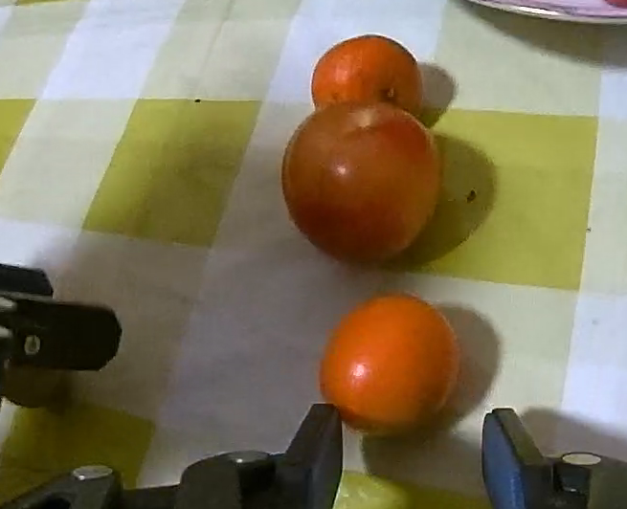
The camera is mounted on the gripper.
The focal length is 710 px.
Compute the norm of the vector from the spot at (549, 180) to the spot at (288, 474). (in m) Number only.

0.127

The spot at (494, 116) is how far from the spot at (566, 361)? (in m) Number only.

0.080

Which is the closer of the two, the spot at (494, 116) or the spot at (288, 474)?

spot at (288, 474)

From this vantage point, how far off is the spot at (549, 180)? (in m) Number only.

0.195

